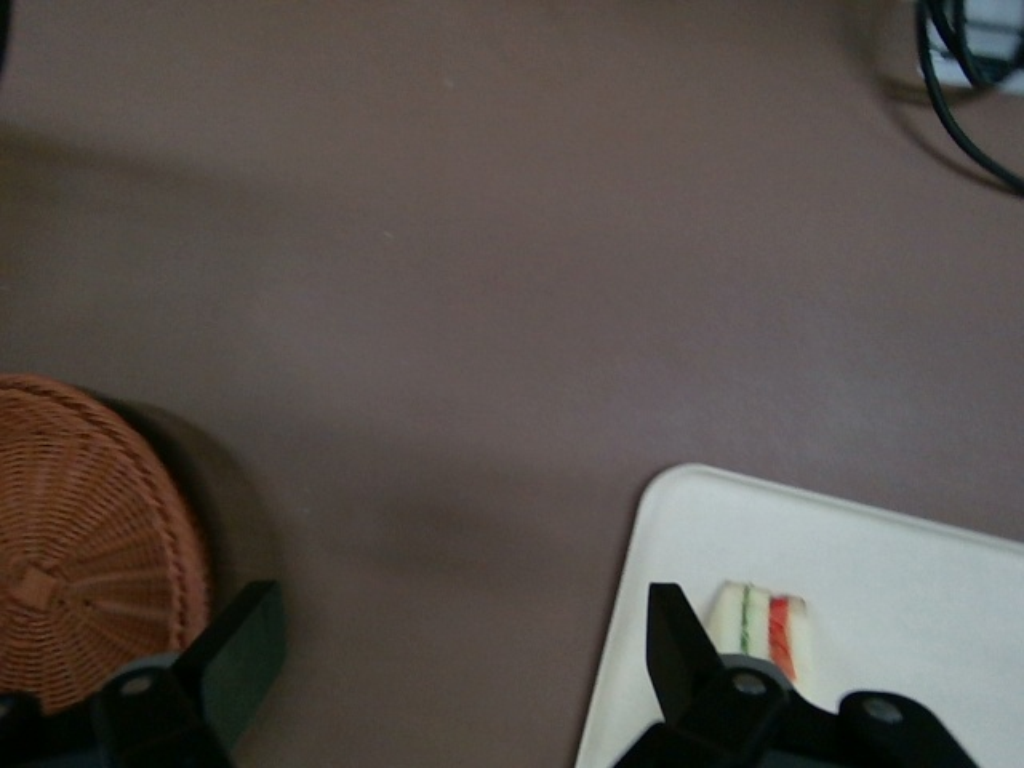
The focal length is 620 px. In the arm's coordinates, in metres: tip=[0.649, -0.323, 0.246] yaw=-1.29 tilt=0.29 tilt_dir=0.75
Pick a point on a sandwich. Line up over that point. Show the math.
Sandwich: at (767, 634)
Going straight down, the gripper lands at: (546, 505)
Error right in the picture ≈ 0.134 m
Error up in the picture ≈ -0.078 m
Picture right, in the arm's axes = (cos(yaw), sin(yaw)) = (cos(-1.29), sin(-1.29)) = (0.277, -0.961)
Picture up, in the arm's axes = (-sin(yaw), cos(yaw)) = (0.961, 0.277)
Move = error right · picture right + error up · picture up = 0.134 · (0.277, -0.961) + (-0.078) · (0.961, 0.277) = (-0.038, -0.150) m
Target = tip + move = (0.649, -0.323) + (-0.038, -0.150) = (0.611, -0.473) m
Length of the move = √((-0.038)² + (-0.150)²) = 0.155 m
Lined up before the move (within 0.02 m)? 0.155 ≥ 0.02, so no
